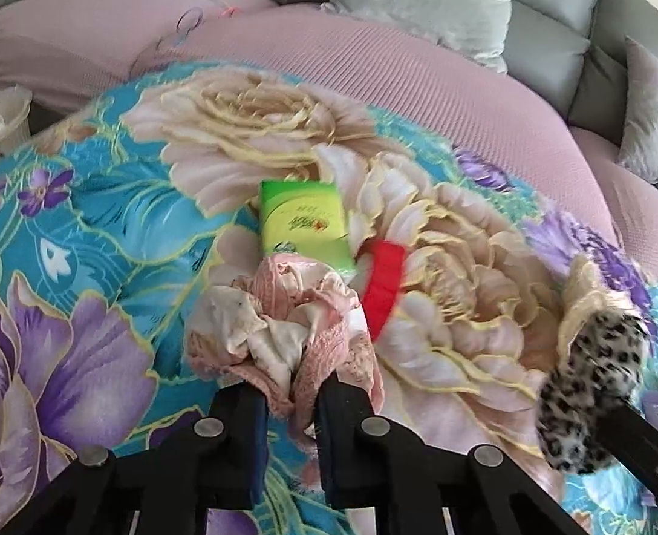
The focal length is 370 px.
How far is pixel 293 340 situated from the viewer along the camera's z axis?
0.332 feet

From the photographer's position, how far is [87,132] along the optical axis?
23.2cm

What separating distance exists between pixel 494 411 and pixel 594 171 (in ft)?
2.170

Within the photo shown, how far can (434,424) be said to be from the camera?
175mm

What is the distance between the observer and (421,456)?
0.071m

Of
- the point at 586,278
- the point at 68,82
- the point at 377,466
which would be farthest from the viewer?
the point at 68,82

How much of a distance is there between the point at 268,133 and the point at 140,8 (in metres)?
0.562

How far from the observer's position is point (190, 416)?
0.146 m

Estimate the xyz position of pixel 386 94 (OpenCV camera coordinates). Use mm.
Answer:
(74, -208, 412)

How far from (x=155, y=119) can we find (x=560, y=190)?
456mm

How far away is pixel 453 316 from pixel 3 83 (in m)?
1.007

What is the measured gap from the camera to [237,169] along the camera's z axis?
24.0cm

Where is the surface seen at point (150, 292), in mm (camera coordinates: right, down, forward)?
(-92, 13, 176)

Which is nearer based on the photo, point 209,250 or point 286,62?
point 209,250

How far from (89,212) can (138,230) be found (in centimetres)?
3.7

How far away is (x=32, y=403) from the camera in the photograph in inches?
4.80

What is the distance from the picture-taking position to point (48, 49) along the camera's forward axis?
18.77 inches

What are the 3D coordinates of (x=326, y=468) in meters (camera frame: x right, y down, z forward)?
(0.000, 0.046, 0.076)

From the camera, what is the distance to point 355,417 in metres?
0.088

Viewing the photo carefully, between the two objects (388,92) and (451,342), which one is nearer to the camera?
(451,342)

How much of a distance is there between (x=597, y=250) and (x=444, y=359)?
0.877 feet

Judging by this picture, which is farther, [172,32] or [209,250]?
[172,32]

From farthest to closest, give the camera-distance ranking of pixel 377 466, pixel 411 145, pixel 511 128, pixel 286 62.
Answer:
pixel 511 128, pixel 286 62, pixel 411 145, pixel 377 466
